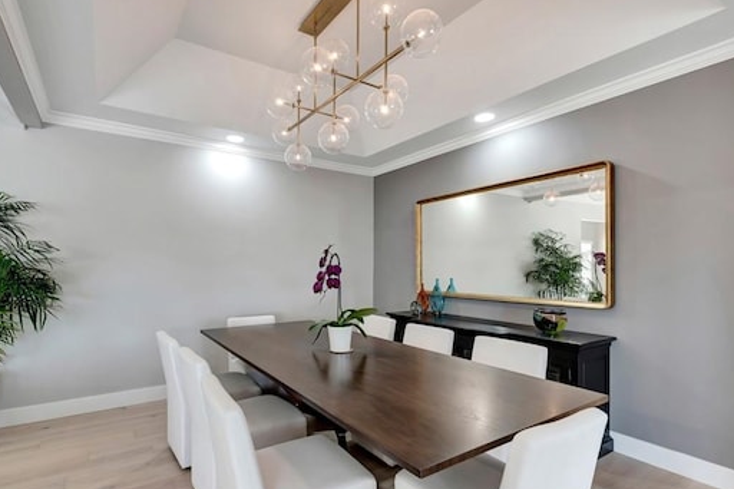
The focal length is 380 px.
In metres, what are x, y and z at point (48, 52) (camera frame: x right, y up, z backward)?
(-1.99, 1.19, -2.37)

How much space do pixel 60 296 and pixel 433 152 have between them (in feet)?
12.5

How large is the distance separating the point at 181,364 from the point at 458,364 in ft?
4.75

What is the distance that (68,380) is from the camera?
316 cm

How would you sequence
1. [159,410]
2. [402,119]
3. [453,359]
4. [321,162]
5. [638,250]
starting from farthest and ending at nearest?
1. [321,162]
2. [402,119]
3. [159,410]
4. [638,250]
5. [453,359]

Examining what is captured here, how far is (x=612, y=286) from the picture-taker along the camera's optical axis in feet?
9.31

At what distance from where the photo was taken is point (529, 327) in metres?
3.25

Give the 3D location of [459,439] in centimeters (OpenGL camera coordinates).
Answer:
(28, -60, -117)

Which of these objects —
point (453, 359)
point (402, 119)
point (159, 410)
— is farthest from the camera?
point (402, 119)

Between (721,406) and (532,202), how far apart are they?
1807 millimetres

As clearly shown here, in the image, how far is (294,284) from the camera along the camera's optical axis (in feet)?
14.7

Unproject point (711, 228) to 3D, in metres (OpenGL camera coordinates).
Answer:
(2.10, 0.09, -2.46)

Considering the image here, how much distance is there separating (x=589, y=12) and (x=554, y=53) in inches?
11.3

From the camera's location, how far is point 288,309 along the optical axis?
442 centimetres

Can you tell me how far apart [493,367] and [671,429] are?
1.49m

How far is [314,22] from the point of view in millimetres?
2648

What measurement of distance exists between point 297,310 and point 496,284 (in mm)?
2245

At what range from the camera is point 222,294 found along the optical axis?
13.1ft

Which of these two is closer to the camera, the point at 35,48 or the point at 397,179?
the point at 35,48

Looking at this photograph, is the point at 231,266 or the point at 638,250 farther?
the point at 231,266

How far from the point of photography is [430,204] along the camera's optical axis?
171 inches

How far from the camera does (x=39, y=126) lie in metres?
3.15

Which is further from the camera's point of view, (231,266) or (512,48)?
(231,266)
